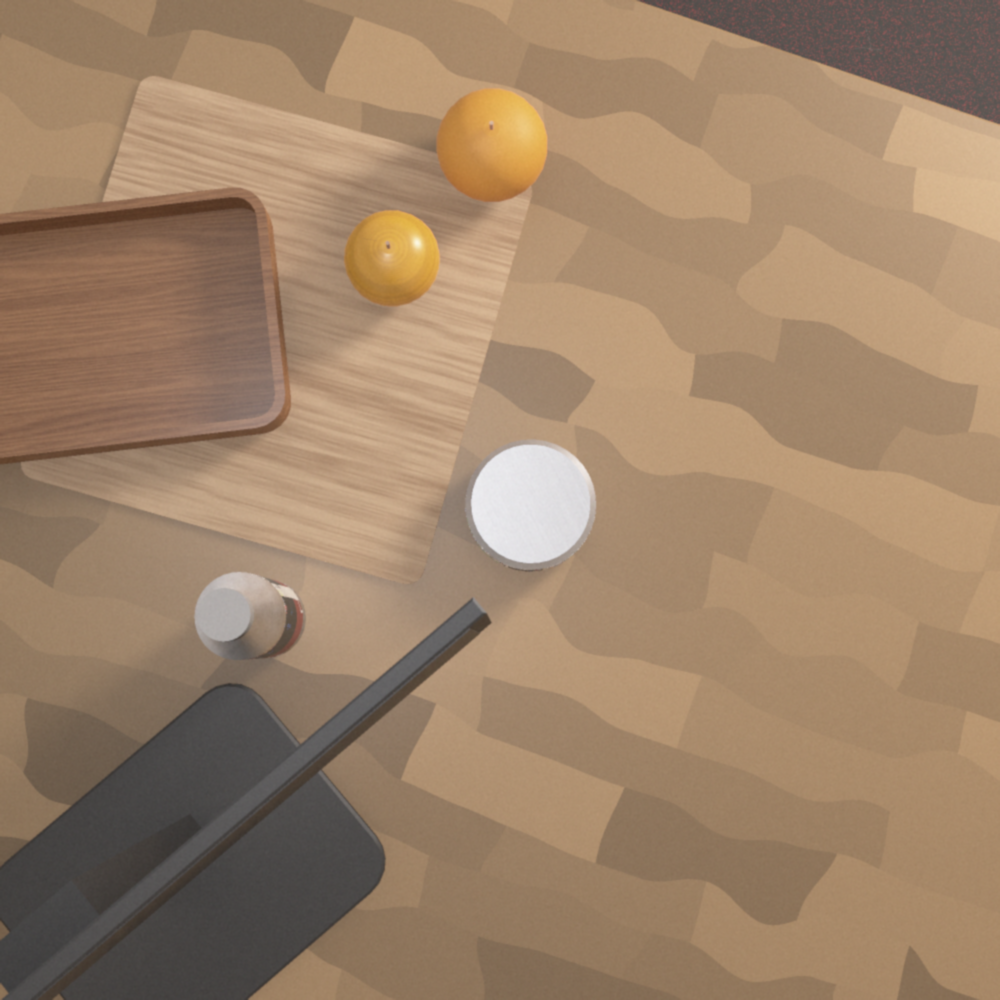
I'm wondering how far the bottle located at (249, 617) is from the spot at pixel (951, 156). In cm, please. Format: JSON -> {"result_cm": 57.3}
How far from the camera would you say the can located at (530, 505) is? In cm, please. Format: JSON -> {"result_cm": 96.5}
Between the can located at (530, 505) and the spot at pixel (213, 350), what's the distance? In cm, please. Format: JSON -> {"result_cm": 24.0}
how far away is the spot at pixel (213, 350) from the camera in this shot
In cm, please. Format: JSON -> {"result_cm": 100.5}
